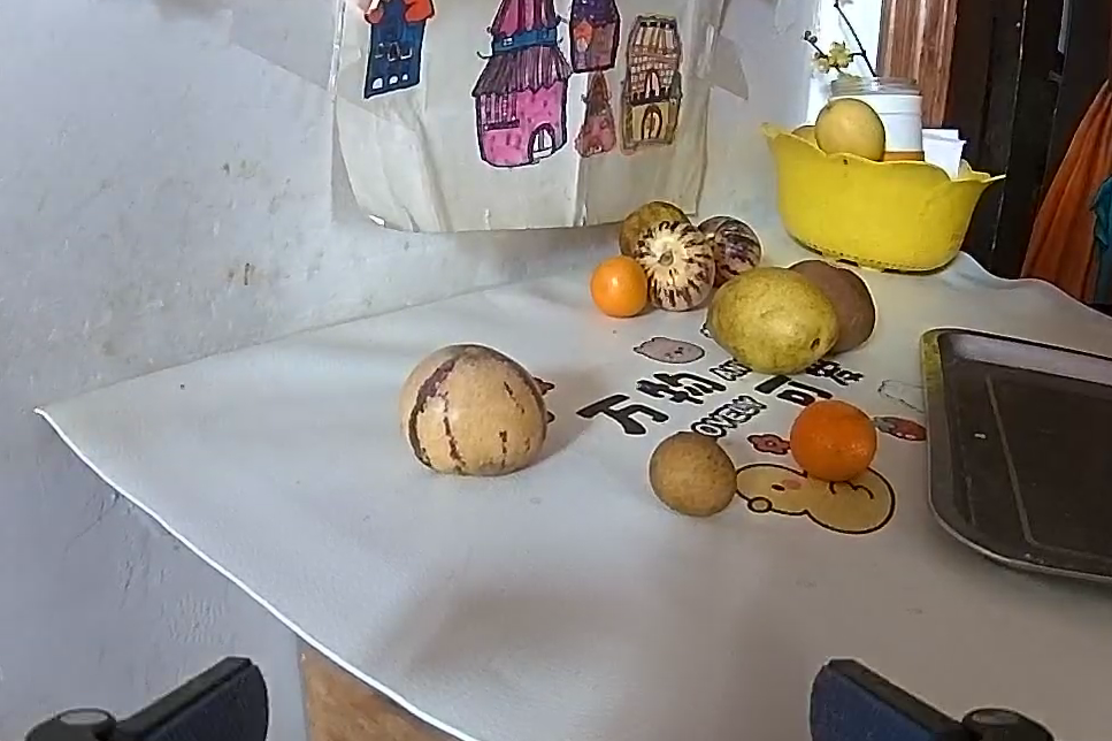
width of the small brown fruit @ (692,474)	3.0 cm
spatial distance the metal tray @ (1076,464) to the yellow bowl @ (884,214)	33.6 cm
